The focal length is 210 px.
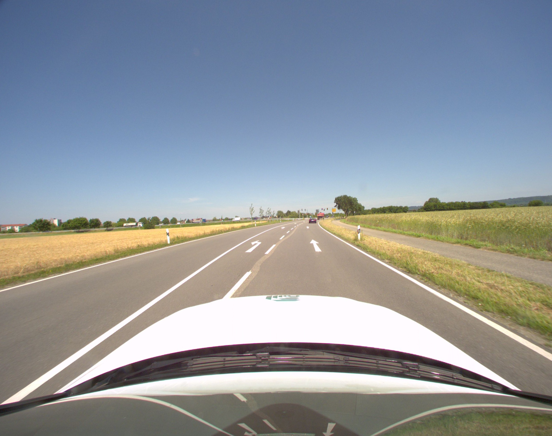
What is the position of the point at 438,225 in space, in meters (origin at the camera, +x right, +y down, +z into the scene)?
(11.51, 0.59, 15.00)

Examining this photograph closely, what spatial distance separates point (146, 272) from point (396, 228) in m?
21.7

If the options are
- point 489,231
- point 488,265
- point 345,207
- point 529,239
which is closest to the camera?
point 488,265

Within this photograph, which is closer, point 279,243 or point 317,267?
point 317,267

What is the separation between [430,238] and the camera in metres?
12.9

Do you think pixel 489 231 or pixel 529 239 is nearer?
pixel 529 239

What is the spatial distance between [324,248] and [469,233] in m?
9.27

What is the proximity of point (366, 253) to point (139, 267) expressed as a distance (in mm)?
8035

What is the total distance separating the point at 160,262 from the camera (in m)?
7.34

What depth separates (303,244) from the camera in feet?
36.0

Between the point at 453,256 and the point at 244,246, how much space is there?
8867 mm

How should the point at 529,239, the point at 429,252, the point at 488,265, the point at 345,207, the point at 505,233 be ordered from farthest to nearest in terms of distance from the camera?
the point at 345,207
the point at 505,233
the point at 529,239
the point at 429,252
the point at 488,265

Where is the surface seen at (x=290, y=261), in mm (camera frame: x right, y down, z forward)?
(351, 1474, 6941)

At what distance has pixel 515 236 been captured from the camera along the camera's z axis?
940cm

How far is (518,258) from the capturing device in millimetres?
6782

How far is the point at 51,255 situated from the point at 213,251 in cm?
1340

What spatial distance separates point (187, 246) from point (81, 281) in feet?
21.5

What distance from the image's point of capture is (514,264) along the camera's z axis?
6.02 m

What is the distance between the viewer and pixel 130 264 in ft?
23.5

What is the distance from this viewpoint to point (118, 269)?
640cm

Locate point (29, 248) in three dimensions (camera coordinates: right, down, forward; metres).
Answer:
(-26.37, 3.28, 21.77)

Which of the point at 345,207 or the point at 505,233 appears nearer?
the point at 505,233

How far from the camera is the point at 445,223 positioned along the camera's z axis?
47.1 ft
